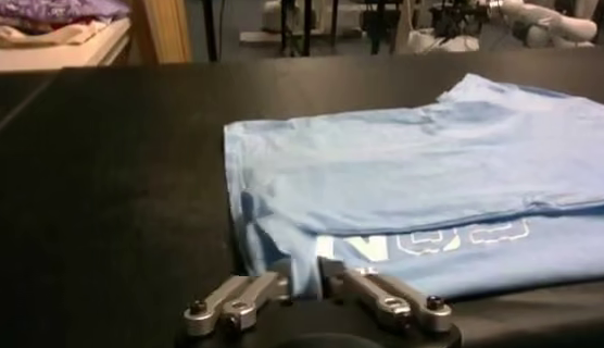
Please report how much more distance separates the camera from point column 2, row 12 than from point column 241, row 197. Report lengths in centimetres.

38.3 centimetres.

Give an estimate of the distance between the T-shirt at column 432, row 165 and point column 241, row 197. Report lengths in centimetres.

20.5 centimetres.

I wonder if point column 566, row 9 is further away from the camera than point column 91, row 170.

Yes.

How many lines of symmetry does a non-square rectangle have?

A non-square rectangle has two lines of symmetry.

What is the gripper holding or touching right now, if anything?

Edge of the light blue fabric

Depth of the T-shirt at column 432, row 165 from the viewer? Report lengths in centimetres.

38.5 centimetres.

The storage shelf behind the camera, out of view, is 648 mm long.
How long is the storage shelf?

648 mm

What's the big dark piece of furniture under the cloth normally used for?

Supporting things to work on

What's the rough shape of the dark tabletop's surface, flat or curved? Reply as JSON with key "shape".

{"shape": "flat"}

